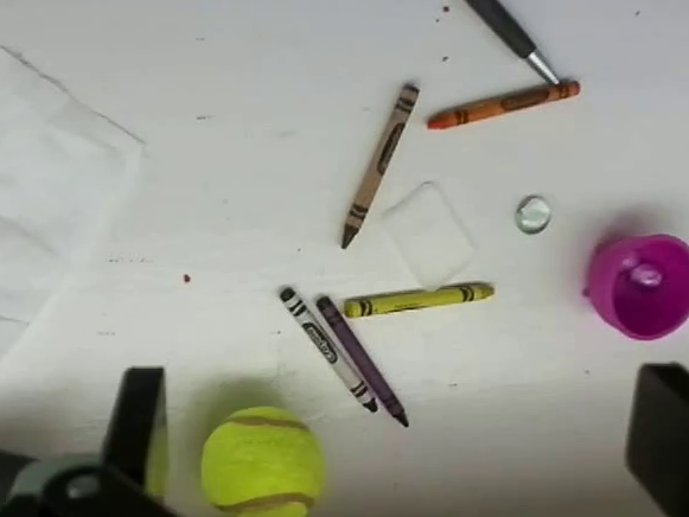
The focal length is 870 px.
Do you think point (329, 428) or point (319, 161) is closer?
point (319, 161)

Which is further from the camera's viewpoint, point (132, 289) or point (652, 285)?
point (652, 285)

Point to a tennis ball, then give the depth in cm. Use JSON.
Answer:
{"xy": [262, 470], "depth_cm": 41.8}

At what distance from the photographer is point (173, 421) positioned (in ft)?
1.512

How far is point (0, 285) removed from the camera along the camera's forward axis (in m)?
0.414

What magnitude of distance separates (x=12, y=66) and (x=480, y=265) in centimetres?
27.4

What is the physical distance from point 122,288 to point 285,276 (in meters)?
0.087

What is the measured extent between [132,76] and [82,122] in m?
0.034

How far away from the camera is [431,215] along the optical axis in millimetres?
490

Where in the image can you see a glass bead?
(534, 212)

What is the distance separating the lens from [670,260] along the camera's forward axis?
526 mm

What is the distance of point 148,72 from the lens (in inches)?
16.68

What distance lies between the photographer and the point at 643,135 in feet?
1.724

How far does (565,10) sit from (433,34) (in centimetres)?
7.7

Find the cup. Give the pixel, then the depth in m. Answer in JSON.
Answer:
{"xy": [618, 288], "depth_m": 0.535}

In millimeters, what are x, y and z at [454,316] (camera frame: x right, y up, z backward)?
(62, -33, -507)

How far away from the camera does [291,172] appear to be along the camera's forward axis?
45.8 cm

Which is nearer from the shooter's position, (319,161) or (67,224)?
(67,224)

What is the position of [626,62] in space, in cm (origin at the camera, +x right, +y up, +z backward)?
(15.6, 10.9, -51.3)

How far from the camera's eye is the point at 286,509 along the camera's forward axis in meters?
0.426
